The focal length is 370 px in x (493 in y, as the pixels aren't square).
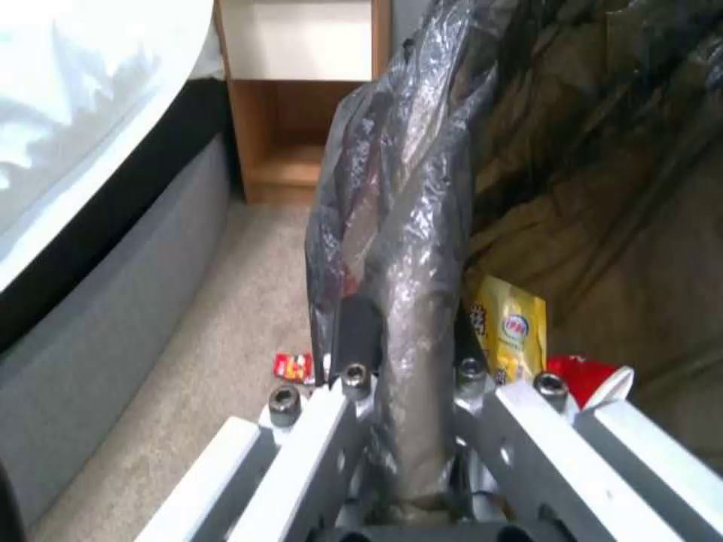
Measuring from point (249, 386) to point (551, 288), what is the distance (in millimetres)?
539

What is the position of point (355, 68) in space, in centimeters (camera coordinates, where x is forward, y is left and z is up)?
(86.5, 1.0, 36.4)

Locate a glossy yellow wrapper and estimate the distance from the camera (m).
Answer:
(512, 335), 0.246 m

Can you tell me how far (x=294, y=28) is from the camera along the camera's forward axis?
83.6cm

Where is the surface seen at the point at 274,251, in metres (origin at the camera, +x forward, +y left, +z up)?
(0.912, 0.212, 0.044)

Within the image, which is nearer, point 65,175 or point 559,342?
point 559,342

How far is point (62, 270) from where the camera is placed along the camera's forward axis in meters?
0.494

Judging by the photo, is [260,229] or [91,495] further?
[260,229]

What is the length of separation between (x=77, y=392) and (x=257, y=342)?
0.953 ft

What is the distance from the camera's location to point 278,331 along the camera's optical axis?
2.452 ft

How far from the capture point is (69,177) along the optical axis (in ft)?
1.428

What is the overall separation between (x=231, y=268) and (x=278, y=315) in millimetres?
173

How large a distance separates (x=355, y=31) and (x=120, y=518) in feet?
2.631

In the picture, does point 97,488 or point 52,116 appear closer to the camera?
point 52,116

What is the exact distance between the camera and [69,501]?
51.7 cm

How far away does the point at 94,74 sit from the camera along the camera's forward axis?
0.451 meters

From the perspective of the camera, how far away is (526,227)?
0.260m

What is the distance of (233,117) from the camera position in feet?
3.129
